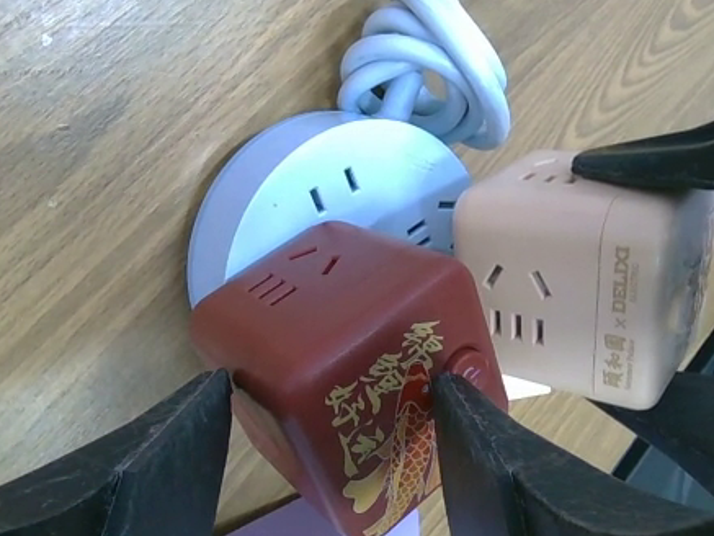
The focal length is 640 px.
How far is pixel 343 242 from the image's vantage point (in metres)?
0.167

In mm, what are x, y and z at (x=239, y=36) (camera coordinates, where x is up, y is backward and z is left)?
(71, -203, 37)

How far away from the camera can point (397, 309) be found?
0.452ft

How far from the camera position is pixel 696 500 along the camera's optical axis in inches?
16.71

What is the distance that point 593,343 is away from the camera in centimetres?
16.1

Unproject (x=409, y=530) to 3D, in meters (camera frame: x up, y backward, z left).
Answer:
(-0.099, -0.234, -0.020)

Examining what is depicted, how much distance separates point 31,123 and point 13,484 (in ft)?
0.393

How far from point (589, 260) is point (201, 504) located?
0.340 feet

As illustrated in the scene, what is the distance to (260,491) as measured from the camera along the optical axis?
23.0 centimetres

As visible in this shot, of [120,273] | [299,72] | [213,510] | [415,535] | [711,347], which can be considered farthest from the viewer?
[711,347]

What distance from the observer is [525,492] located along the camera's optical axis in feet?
0.254

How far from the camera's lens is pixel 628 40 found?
1.021 feet

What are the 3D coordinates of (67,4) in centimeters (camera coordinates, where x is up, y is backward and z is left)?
(7.0, -17.5, 7.7)

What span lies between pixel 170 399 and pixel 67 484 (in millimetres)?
42

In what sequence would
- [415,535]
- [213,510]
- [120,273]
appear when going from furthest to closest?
[415,535] → [120,273] → [213,510]

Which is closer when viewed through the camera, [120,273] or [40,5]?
[40,5]

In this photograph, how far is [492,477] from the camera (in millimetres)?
89

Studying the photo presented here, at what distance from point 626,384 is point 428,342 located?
0.185 feet

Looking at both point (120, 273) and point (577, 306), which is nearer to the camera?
point (577, 306)

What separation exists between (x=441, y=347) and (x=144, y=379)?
0.104 metres

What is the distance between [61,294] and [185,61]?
0.255ft

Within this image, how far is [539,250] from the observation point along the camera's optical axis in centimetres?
16.1
